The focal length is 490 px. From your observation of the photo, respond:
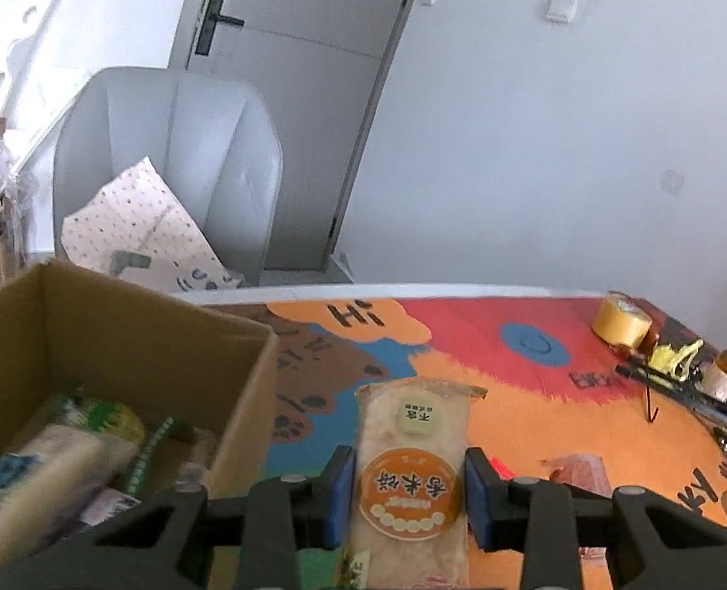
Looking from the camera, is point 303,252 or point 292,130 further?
point 303,252

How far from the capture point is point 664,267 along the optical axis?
3.044 ft

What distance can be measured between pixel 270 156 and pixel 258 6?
1016 mm

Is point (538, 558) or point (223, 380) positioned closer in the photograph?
point (538, 558)

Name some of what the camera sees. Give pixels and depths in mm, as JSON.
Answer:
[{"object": "long rice cracker pack", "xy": [412, 467], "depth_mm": 130}, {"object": "open cardboard box", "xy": [143, 325], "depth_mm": 246}, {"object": "black stand", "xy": [675, 390], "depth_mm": 519}, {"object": "yellow tape roll", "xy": [621, 318], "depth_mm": 608}, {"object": "grey chair", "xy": [169, 169], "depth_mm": 932}]

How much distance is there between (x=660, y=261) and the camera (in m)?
0.94

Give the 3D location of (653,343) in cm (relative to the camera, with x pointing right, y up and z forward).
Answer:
(41.1, -6.2, 59.7)

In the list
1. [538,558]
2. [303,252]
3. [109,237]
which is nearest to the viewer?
[538,558]

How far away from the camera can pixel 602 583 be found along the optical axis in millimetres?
251

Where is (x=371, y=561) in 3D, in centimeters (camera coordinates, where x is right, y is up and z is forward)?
(0.1, -7.1, 11.6)

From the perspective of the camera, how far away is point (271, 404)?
249 millimetres

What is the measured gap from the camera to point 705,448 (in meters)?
0.44

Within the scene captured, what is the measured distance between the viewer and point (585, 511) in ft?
0.29

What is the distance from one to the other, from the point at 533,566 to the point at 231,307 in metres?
0.41

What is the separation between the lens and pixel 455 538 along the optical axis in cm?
12.0

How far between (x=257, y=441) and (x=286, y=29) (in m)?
1.81

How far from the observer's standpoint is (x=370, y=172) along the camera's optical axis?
200.8 centimetres

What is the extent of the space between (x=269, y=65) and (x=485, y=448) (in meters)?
1.74
